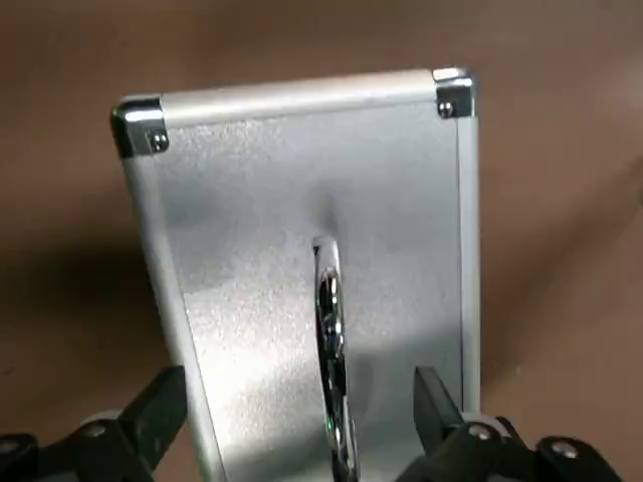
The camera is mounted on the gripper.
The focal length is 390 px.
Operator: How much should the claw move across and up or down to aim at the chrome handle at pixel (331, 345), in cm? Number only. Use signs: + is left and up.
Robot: -1.1, 0.9
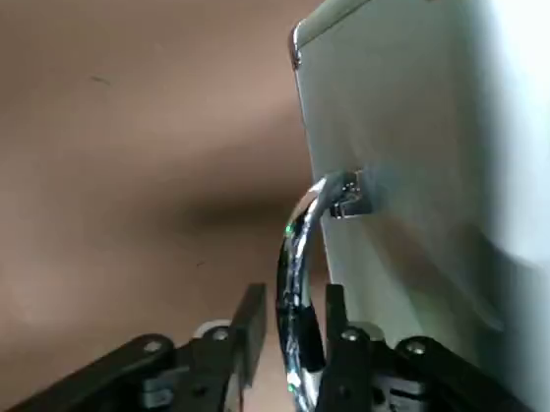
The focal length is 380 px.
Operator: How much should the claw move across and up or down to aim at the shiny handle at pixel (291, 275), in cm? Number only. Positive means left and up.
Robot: 0.1, 1.6
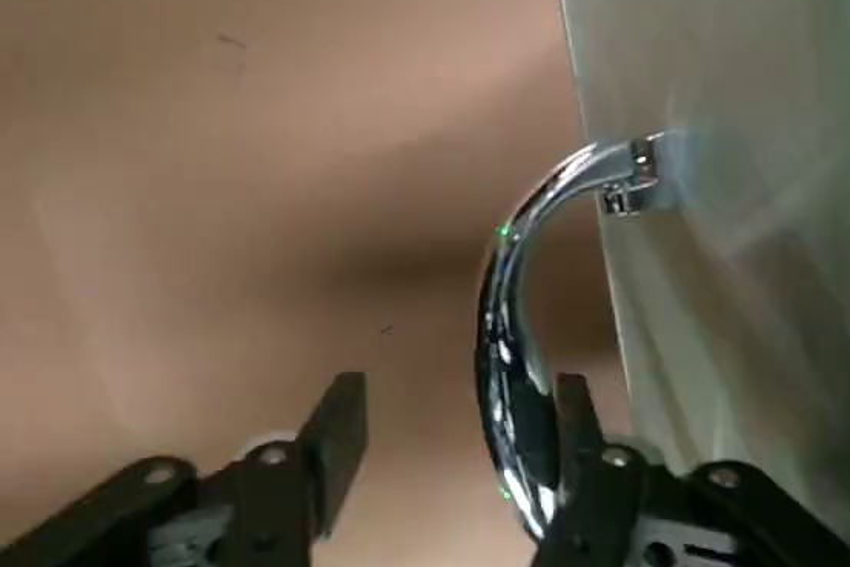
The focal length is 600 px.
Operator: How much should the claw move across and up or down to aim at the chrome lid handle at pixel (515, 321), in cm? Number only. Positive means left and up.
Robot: -1.4, 2.0
